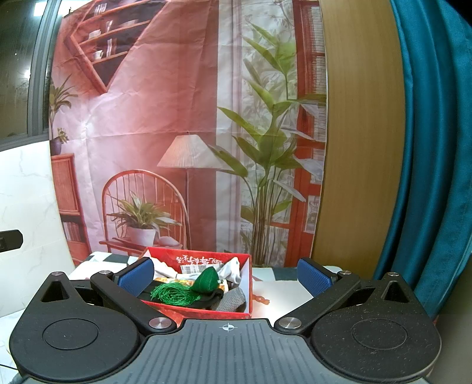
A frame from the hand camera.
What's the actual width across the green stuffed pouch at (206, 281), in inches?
roughly 2.7 inches
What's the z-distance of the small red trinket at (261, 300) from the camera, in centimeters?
roughly 60.2 centimeters
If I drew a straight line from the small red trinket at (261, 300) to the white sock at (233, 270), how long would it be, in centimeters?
roughly 14.2 centimeters
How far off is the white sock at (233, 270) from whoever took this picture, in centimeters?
roughly 56.1 centimeters
